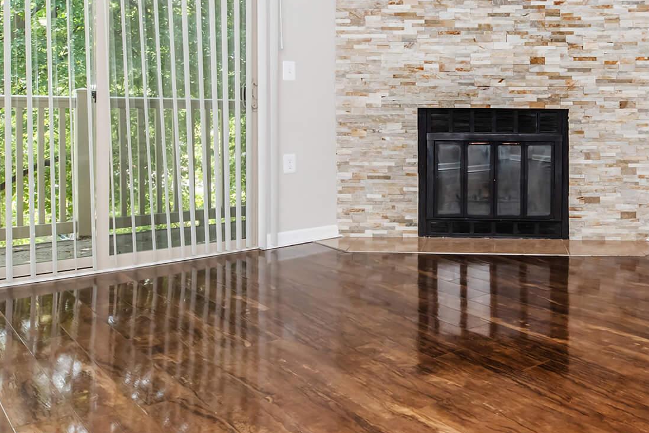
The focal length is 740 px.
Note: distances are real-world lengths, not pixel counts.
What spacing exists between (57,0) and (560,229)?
3.09 meters

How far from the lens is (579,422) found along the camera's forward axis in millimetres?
1964

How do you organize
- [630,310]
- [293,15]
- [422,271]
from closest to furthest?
1. [630,310]
2. [422,271]
3. [293,15]

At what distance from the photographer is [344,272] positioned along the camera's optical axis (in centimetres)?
396

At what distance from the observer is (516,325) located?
9.48 ft

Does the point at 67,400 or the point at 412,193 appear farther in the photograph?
the point at 412,193

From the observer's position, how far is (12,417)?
2280mm

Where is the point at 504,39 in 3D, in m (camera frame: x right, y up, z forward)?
(1.16, 1.15, 4.62)

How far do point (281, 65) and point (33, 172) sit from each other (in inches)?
60.4

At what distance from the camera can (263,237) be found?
4697mm

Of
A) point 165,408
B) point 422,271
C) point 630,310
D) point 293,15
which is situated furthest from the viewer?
point 293,15

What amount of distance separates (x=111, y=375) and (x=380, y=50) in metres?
2.92

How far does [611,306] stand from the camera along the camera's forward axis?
3.07 m

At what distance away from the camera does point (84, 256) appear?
13.6 ft

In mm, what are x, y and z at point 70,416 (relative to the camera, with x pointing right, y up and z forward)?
(-662, -534, 2250)

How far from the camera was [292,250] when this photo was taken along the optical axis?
4.64m

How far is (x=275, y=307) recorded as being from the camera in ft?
10.9

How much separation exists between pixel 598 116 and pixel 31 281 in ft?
10.8

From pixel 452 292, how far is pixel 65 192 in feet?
6.54

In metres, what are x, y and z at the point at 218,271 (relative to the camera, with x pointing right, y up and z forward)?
(-0.53, -0.28, 4.12)

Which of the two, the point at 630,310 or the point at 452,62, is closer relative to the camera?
the point at 630,310

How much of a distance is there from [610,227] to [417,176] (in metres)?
1.29

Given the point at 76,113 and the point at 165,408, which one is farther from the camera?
the point at 76,113
